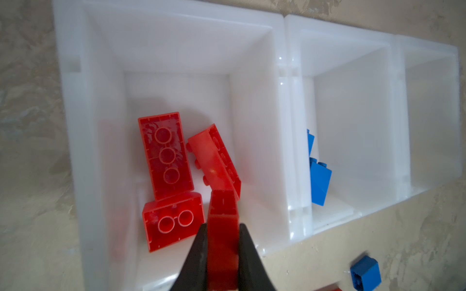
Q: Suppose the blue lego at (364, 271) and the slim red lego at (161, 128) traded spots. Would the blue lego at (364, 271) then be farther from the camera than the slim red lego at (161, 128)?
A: No
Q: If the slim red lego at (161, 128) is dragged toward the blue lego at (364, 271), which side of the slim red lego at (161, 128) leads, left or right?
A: Right
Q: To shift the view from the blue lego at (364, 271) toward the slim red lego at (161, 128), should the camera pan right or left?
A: Left
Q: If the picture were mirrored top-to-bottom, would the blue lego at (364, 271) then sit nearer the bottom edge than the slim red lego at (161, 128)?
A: No
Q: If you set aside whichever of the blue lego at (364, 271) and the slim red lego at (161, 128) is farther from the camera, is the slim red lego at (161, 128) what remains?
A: Yes
